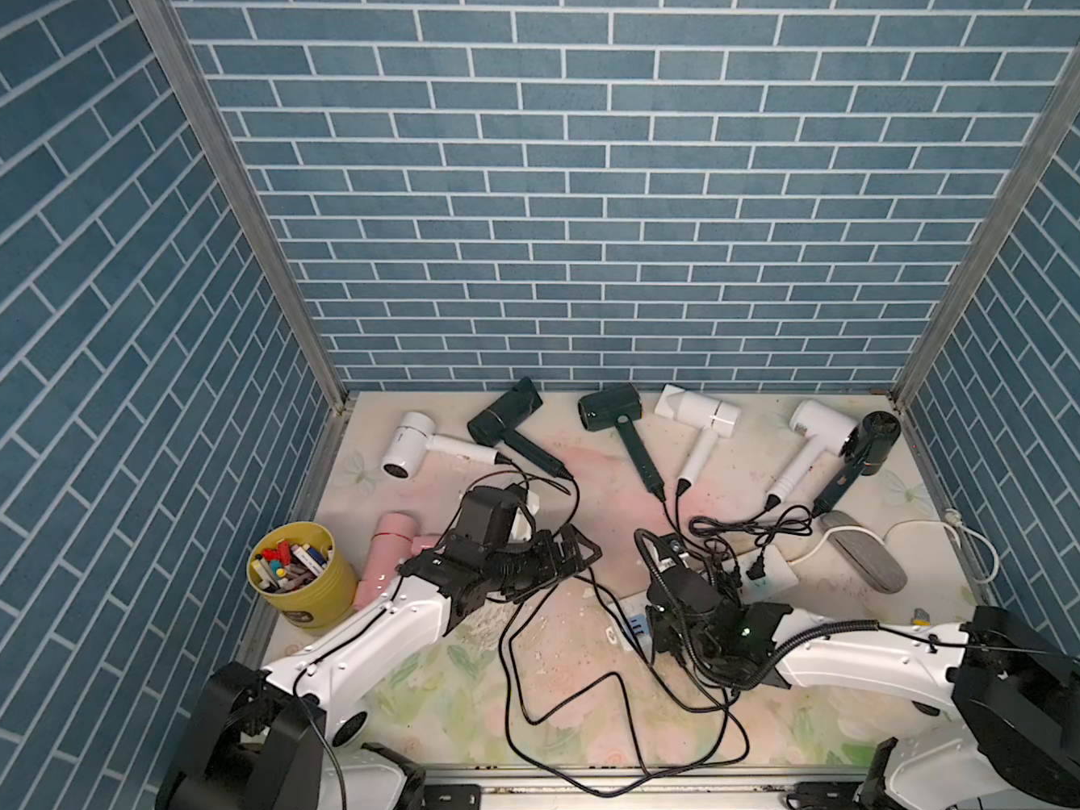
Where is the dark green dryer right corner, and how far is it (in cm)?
(865, 448), 106.8 cm
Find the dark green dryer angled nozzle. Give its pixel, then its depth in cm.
(498, 423), 111.4 cm
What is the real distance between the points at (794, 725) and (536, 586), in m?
0.419
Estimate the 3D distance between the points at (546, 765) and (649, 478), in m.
0.488
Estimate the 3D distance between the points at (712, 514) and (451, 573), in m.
0.550
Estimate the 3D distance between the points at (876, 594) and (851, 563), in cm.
5.9
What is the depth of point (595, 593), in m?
0.936
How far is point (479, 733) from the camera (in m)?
0.822
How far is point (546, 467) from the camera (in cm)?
109.3
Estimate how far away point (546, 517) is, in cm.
102.9
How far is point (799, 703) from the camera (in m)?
0.850
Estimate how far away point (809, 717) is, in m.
0.836
